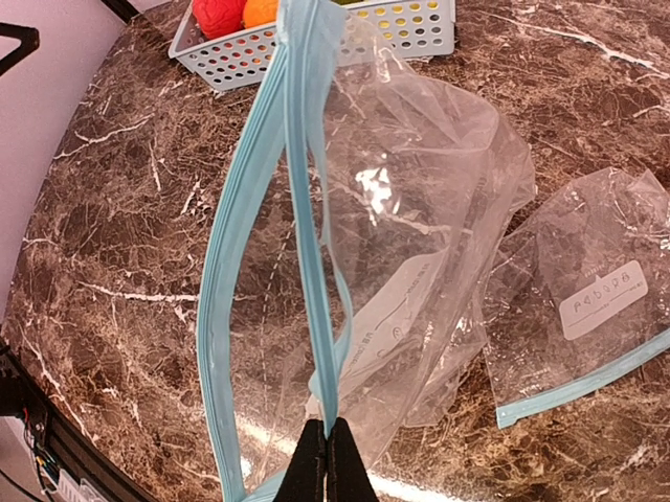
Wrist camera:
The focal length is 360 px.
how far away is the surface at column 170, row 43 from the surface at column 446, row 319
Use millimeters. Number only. 558
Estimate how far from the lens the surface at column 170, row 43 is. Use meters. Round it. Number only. 0.47
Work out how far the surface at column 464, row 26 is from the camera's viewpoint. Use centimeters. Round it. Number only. 30
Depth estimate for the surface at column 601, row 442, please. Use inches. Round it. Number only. 7
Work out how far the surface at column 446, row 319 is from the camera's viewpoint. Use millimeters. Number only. 242
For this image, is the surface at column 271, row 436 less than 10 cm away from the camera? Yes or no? No
